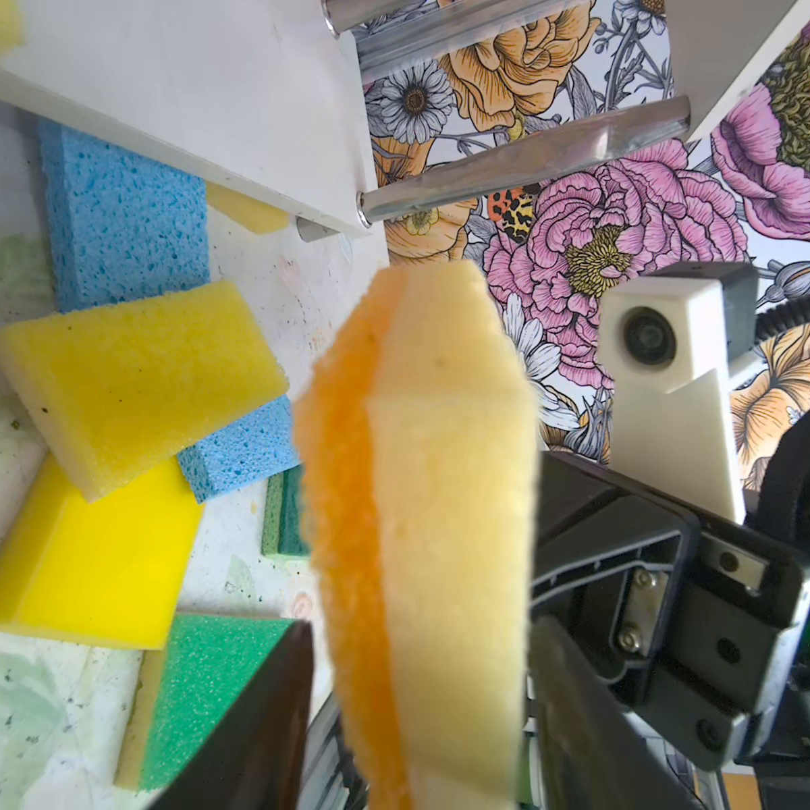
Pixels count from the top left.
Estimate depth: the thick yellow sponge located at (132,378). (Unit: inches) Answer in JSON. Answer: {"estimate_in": 7.8}
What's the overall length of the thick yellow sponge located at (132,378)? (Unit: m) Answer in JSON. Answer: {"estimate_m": 0.115}
